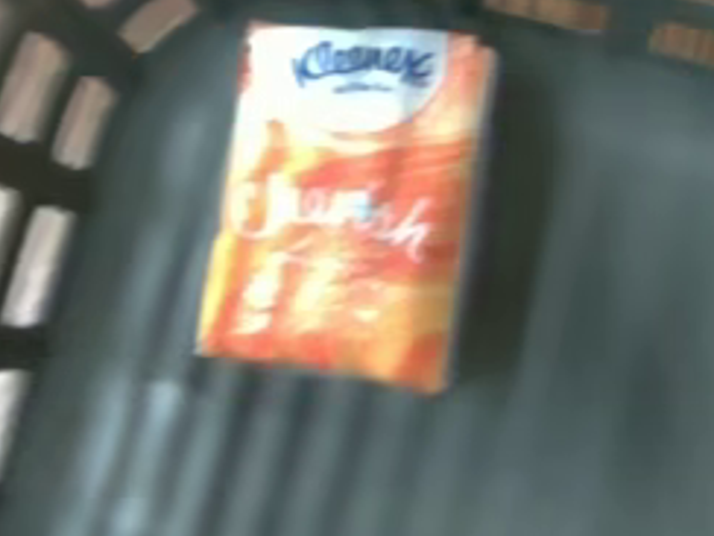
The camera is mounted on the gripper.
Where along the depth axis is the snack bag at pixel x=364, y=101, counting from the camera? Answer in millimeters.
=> Around 203 mm
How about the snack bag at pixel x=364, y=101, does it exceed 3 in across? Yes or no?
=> No
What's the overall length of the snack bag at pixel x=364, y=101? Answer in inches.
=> Around 2.9 in
